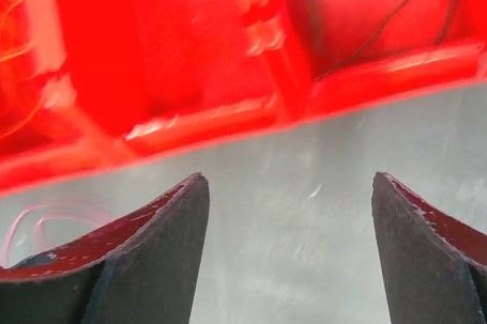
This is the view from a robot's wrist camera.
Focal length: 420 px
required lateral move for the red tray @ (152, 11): left
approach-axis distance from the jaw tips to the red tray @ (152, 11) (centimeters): 17.4
